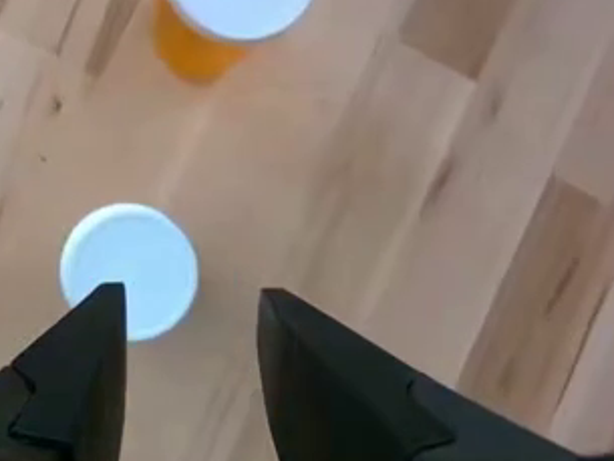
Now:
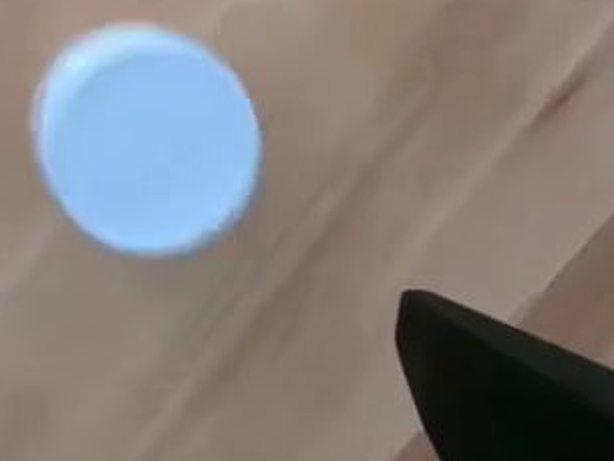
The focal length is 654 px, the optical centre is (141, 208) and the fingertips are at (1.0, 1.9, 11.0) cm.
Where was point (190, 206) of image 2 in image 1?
[161, 306]
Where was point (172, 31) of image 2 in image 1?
[135, 203]
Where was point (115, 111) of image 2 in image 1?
[103, 257]
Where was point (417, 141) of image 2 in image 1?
[343, 233]
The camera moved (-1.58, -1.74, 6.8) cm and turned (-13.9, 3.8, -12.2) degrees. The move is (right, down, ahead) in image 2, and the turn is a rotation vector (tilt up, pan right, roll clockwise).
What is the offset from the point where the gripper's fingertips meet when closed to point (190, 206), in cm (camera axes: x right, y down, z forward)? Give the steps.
Match in image 1: (161, 306)
Lens distortion: small
Without the rotation = (161, 306) rotated by (13.9, -3.8, 12.2) degrees = (114, 145)
Shift in x = 114 − 190 = -76 px
Pixels from centre = 114 − 141 = -27 px
Depth = (focal length × move right − pixels from centre × move ahead) ÷ shift = (654 × (-1.58) − (-27) × 6.8) ÷ (-76) = (-1033.32 − (-183.6)) ÷ (-76) = -849.72 ÷ (-76) = 11.2 cm
Right of the camera = (x − centre x) × depth ÷ focal length = (190 − 141) × 11.2 ÷ 654 = 0.8 cm
Down from the camera = (y − centre y) × depth ÷ focal length = (206 − 208) × 11.2 ÷ 654 = 0.0 cm
From the fingertips = (right, down, depth) − fingertips = (0.8, 0.0, 11.2) − (1.0, 1.9, 11.0) = (-0.2, -1.9, 0.2) cm
Is that point where the fingertips would close? maybe
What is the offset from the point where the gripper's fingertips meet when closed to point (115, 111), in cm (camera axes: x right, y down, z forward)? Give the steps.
Match in image 1: (103, 257)
Lens distortion: small
Without the rotation = (103, 257) rotated by (13.9, -3.8, 12.2) degrees = (66, 84)
Shift in x = 66 − 115 = -49 px
Pixels from centre = 66 − 141 = -75 px
Depth = (focal length × move right − pixels from centre × move ahead) ÷ shift = (654 × (-1.58) − (-75) × 6.8) ÷ (-49) = (-1033.32 − (-510)) ÷ (-49) = -523.32 ÷ (-49) = 10.7 cm
Right of the camera = (x − centre x) × depth ÷ focal length = (115 − 141) × 10.7 ÷ 654 = -0.4 cm
Down from the camera = (y − centre y) × depth ÷ focal length = (111 − 208) × 10.7 ÷ 654 = -1.6 cm
From the fingertips = (right, down, depth) − fingertips = (-0.4, -1.6, 10.7) − (1.0, 1.9, 11.0) = (-1.4, -3.5, -0.3) cm
Is that point where the fingertips would close? no
